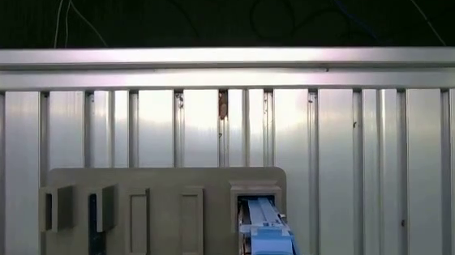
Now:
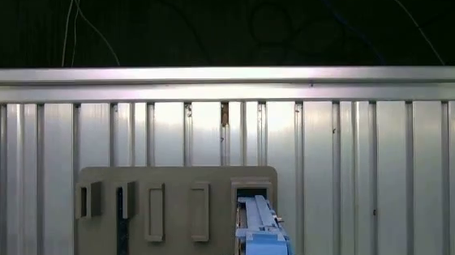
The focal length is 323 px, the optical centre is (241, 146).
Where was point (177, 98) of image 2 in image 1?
[166, 85]
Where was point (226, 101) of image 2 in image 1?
[225, 89]
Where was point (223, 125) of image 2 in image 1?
[221, 118]
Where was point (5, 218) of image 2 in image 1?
out of view
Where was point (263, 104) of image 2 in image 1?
[270, 93]
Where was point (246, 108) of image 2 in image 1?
[250, 97]
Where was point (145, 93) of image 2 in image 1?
[127, 79]
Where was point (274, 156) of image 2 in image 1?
[283, 156]
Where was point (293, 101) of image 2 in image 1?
[305, 89]
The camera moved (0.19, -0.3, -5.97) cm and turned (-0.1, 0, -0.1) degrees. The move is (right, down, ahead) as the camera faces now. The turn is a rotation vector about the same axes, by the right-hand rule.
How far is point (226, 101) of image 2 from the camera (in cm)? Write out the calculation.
In image 1: (225, 89)
Lens distortion: small
Without the rotation = (225, 89) rotated by (0.1, 0, 0.1) degrees = (225, 88)
Parallax in y = 88 - 101 = -13 px
Pixels from centre = 88 - 146 = -58 px
Depth = (focal length × move down - pixels from centre × move ahead) / parallax = (323 × (-0.3) - (-58) × (-5.97)) / (-13) = (-96.9 - 346.26) / (-13) = -443.16 / (-13) = 34.1 cm
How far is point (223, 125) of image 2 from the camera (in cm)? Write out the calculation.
In image 1: (221, 118)
Lens distortion: small
Without the rotation = (221, 118) rotated by (0.1, 0, 0.1) degrees = (221, 117)
Parallax in y = 117 - 125 = -8 px, too small to triangulate
Depth by eye ≈ 34.9 cm
